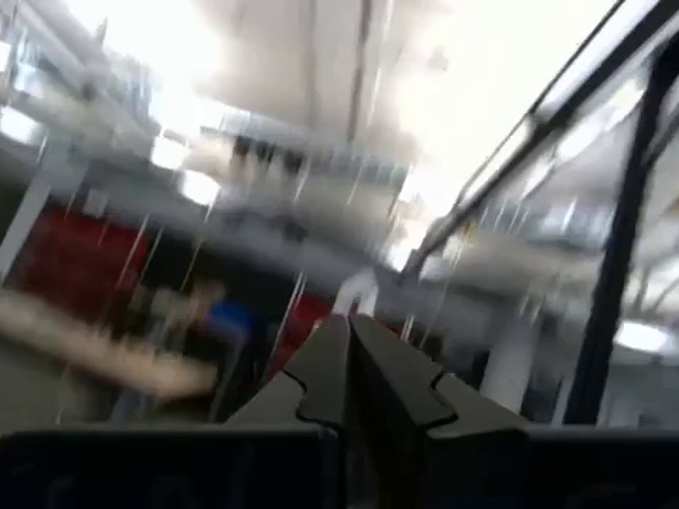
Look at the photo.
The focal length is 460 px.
Camera-to-point (x=314, y=344) range?
Answer: About 0.08 m from the camera.
Looking at this photo, what's the depth of point (x=362, y=365)?
Answer: 0.09 m or so.
is the camera less than 4 m away from point (x=84, y=214)
Answer: No.
How far are point (x=314, y=344) and point (x=84, y=214) from each other?
Answer: It comes to 5.67 m.
Depth estimate for point (x=399, y=310), please.
Answer: Approximately 5.14 m.
